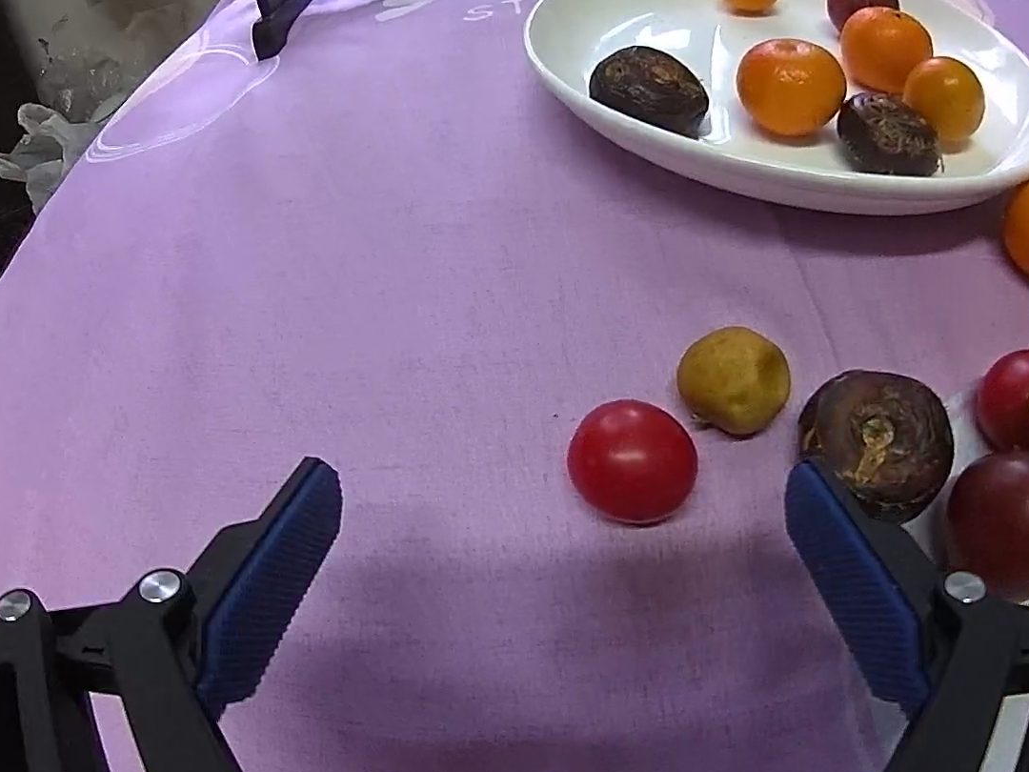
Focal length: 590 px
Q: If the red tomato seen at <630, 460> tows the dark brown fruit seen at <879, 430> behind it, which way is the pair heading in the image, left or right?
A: left
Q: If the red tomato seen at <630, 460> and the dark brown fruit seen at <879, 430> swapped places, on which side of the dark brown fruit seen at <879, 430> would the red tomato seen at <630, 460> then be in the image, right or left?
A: right
